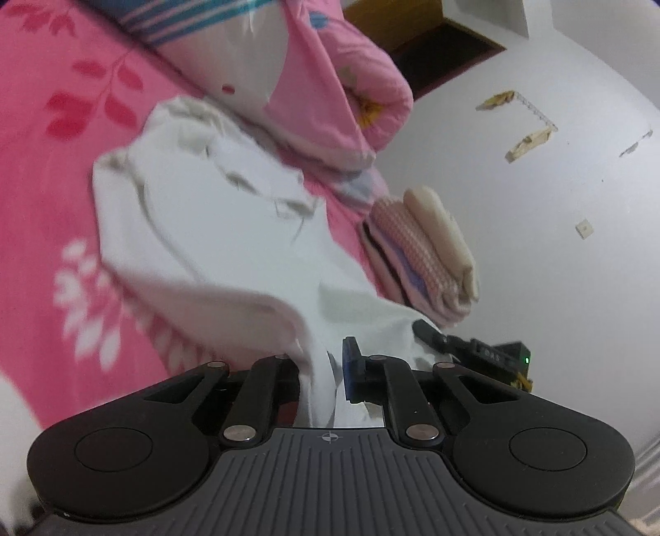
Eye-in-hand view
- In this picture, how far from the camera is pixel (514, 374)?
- I'd estimate 29.4cm.
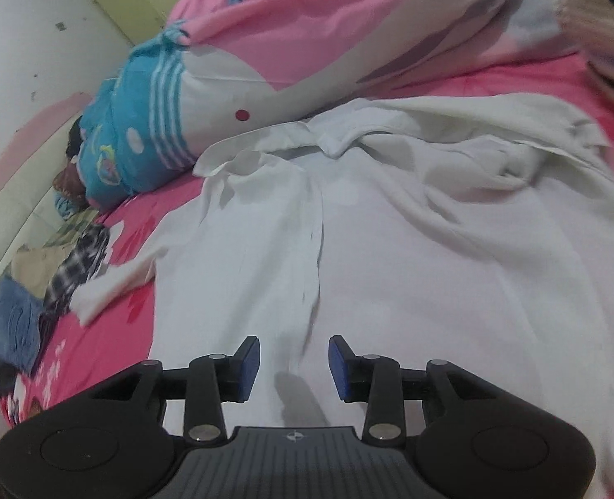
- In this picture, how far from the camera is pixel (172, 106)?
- I'd estimate 41.1cm.
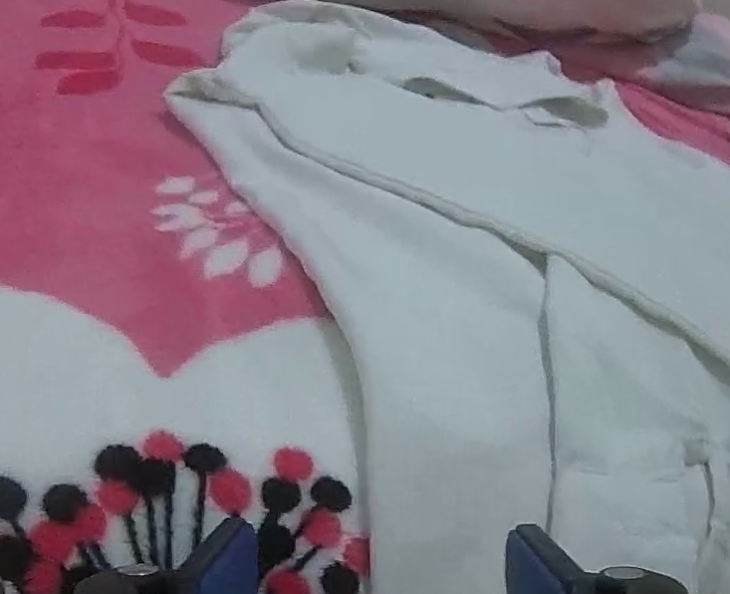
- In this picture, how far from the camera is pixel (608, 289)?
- I'd estimate 28.7cm.
